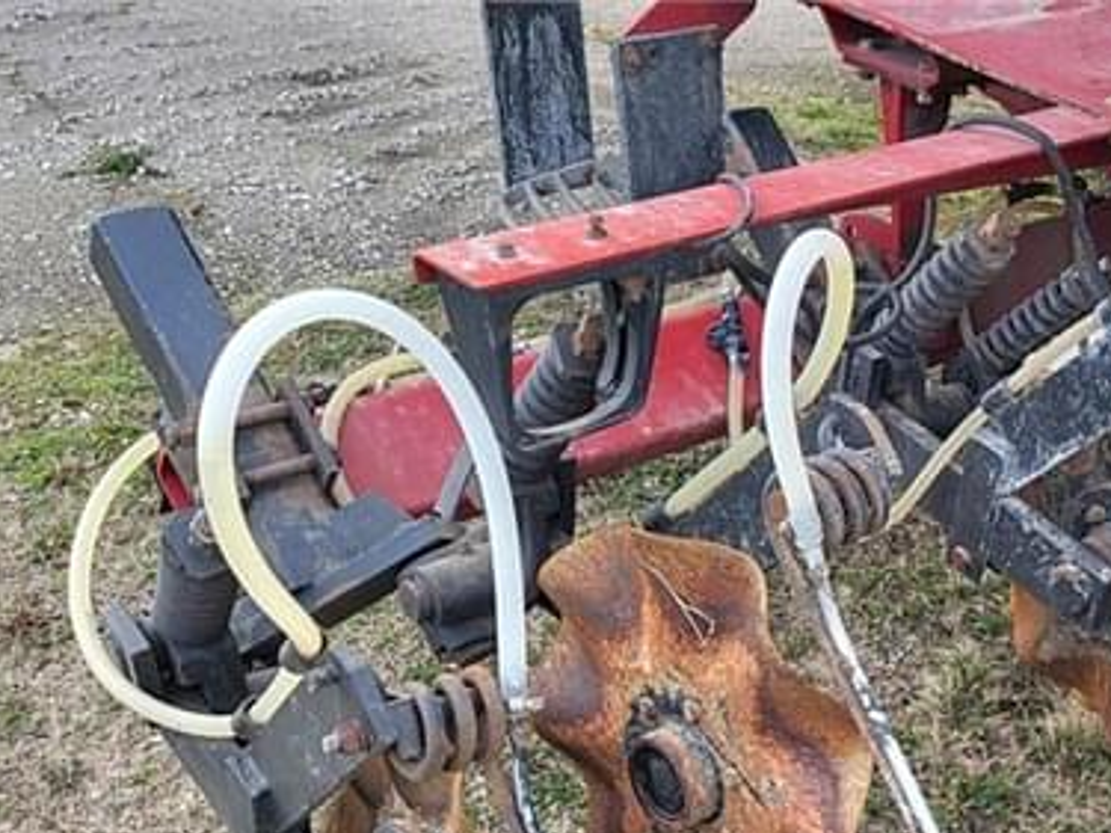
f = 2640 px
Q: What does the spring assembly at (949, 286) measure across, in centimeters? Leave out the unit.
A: 7.0
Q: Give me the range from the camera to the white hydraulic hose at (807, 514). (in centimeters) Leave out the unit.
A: 276.7
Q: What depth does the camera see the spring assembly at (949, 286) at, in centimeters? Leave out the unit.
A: 314.1
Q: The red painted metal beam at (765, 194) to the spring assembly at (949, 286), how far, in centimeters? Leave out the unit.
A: 36.9
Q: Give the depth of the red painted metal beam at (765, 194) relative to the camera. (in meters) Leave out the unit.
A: 2.840
